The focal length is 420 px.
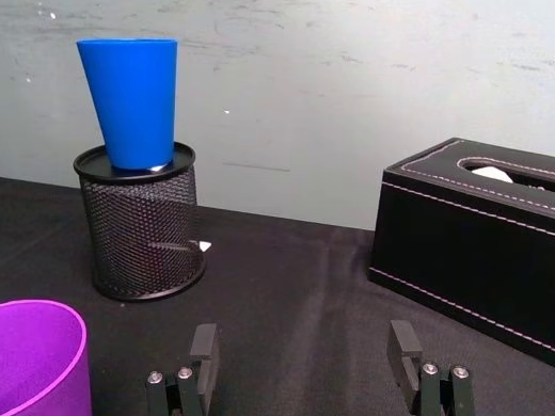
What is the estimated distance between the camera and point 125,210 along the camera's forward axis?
0.28 metres

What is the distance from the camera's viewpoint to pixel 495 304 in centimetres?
27.8

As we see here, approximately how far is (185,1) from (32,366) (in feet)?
1.97

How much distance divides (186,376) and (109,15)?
0.71 meters

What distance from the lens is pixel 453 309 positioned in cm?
30.1

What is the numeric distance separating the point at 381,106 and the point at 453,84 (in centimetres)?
10.0

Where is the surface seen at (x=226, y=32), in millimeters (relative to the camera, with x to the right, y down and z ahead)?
(-78, -270, 639)

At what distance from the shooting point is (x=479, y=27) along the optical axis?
540 mm

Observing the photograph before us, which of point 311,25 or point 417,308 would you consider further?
point 311,25

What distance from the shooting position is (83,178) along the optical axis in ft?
0.90

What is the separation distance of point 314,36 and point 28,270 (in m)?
0.48

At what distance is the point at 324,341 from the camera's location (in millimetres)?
277

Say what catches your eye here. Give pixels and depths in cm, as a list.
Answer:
- blue cup [131,104]: 26.1 cm
- purple cup [6,381]: 18.2 cm

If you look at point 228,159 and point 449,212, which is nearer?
point 449,212

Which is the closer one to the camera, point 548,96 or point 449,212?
point 449,212

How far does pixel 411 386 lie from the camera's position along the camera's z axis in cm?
14.1

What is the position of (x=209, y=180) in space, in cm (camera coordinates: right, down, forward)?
(-12.3, -5.0, 76.3)

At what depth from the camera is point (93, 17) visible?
0.69 meters
